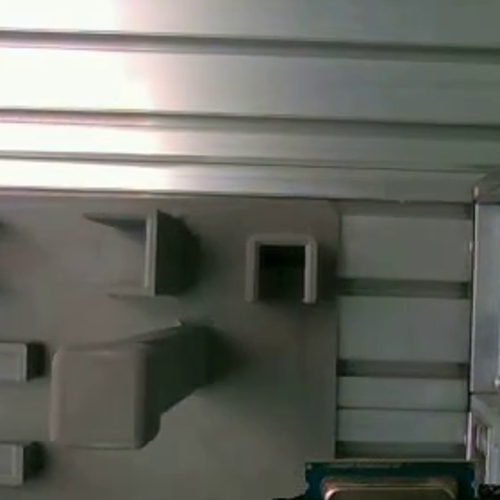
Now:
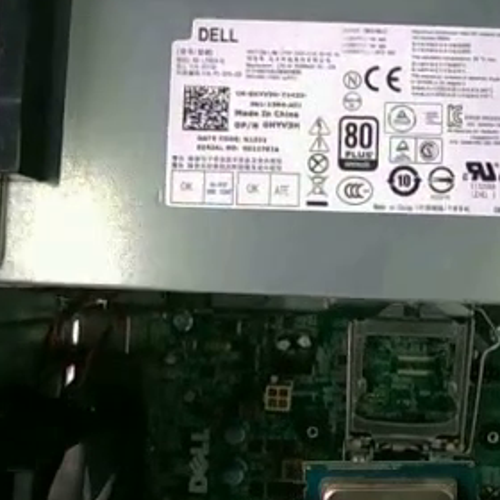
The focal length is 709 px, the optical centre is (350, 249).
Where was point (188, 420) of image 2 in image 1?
out of view
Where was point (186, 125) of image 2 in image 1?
out of view
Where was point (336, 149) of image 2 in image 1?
out of view
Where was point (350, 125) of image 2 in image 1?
out of view
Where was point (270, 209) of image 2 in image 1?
out of view
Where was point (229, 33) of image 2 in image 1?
out of view
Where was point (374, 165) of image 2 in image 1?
out of view
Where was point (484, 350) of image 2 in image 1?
out of view
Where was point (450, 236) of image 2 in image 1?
out of view
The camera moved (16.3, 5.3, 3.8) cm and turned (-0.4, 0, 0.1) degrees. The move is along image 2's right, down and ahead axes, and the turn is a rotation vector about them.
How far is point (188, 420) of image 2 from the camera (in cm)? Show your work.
Match in image 1: out of view, so can't triangulate
Estimated depth ≈ 29.3 cm
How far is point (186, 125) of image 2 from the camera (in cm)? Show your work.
Match in image 1: out of view, so can't triangulate
Estimated depth ≈ 15.7 cm
